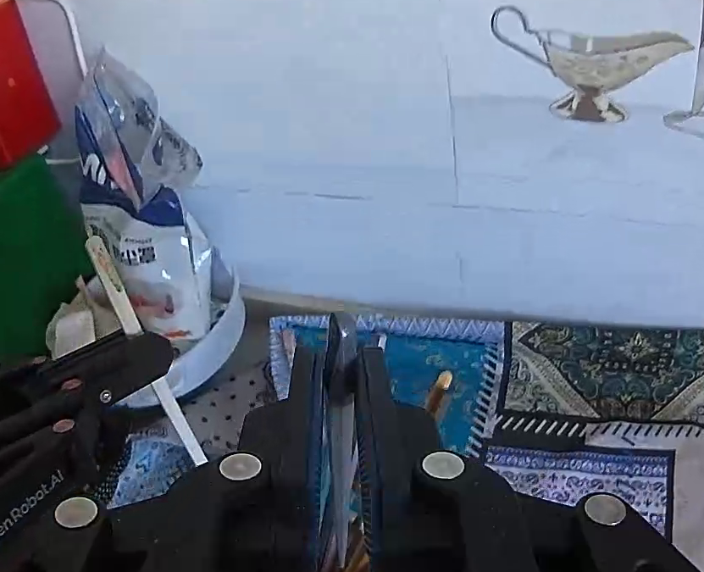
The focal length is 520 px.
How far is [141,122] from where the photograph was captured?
359 millimetres

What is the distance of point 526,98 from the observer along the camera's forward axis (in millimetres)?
327

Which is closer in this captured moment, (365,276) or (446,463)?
(446,463)

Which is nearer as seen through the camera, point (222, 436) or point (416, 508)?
point (416, 508)

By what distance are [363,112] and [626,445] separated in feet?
1.18

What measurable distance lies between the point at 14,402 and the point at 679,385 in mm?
510

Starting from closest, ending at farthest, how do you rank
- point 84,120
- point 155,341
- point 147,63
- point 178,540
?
point 178,540 → point 155,341 → point 84,120 → point 147,63

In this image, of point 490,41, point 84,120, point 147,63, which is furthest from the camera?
point 147,63

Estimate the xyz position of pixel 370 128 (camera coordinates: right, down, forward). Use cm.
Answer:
(1.5, -12.0, 38.8)

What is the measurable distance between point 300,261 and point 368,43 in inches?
9.45

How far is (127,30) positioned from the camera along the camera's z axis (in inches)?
15.42

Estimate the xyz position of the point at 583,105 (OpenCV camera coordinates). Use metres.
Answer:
(0.158, -0.118, 0.315)

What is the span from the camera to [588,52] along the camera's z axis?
0.29 meters

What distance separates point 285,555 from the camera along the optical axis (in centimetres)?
7.0

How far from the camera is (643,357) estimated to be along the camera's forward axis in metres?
0.42

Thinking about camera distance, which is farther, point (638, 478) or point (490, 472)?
point (638, 478)

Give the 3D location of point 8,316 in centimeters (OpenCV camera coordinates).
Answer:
(-35.3, 4.0, 45.7)

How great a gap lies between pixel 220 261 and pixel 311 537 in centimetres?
44.2

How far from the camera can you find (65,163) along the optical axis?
0.52 meters

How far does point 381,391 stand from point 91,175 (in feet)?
1.09

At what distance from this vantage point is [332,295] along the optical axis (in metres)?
0.54

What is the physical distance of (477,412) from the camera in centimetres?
46.5

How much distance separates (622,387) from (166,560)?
1.574 feet
